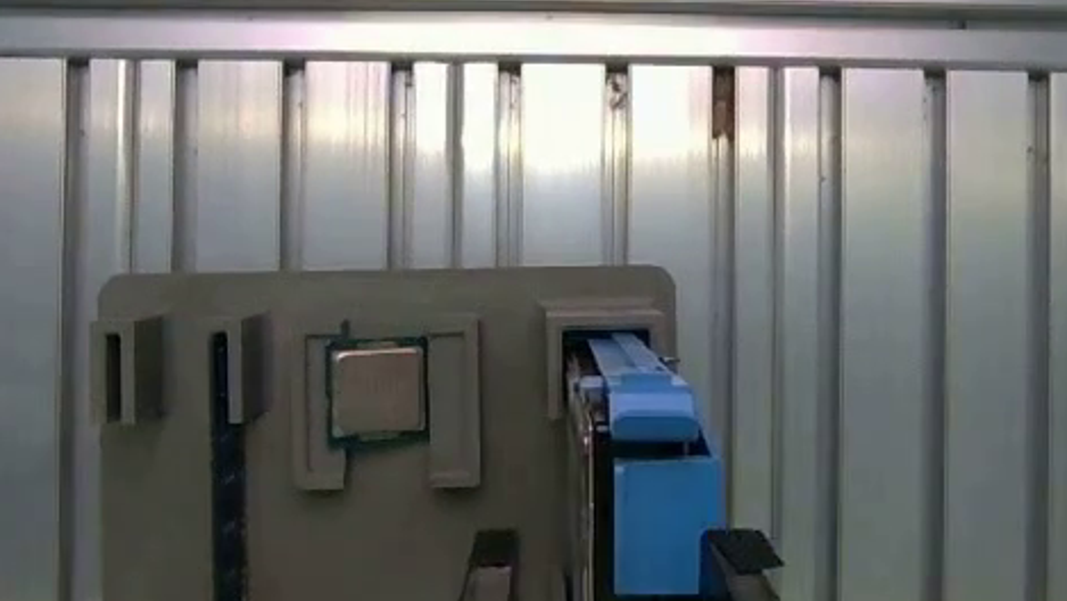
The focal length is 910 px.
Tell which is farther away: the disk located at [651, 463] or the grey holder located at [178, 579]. The grey holder, it's more distant.
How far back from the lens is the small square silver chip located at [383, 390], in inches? Close to 12 in.
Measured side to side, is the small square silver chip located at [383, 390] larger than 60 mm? no
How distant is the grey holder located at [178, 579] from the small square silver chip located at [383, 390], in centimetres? Looks like 10 cm.
